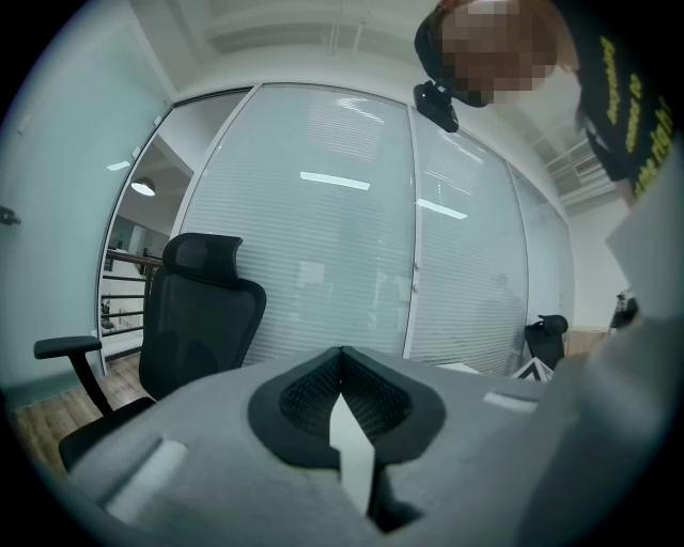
Which object has the greater depth, pixel (439, 184) or pixel (220, 280)?
Answer:
pixel (439, 184)
I want to know how far pixel (301, 167) is from the camera. [metres]
Answer:
0.660
Compare the depth of pixel (314, 305) and pixel (484, 301). Which is farther?
Answer:
pixel (484, 301)
Tell me the distance from the camera to pixel (368, 147). [metres]
Answer:
0.719
the depth at pixel (379, 332), in metres?
Answer:
0.637
Estimate the real-world distance between pixel (368, 147) and pixel (301, 167). [metres]
Answer:
0.365
Estimate the true distance between pixel (220, 280) and pixel (314, 305). [metres]
Answer:
0.346
